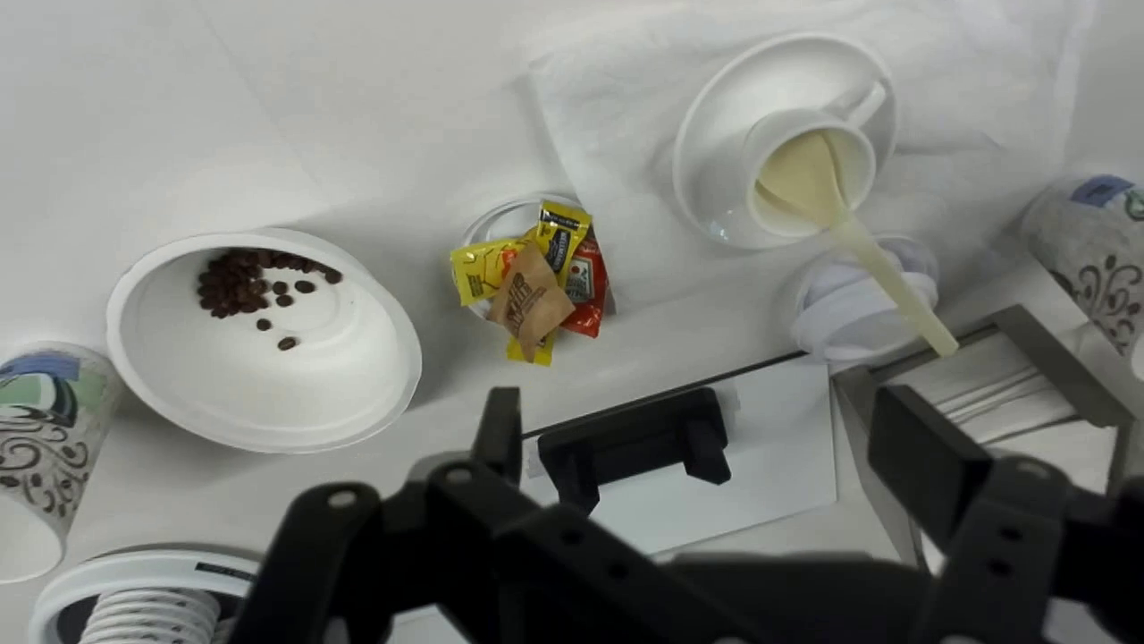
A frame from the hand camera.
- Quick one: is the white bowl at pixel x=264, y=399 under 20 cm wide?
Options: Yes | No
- Yes
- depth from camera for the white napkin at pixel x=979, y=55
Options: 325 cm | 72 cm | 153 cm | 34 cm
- 34 cm
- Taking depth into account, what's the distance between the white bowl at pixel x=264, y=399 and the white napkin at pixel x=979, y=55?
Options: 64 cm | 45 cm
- 45 cm
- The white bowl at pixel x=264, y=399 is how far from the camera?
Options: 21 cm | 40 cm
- 40 cm
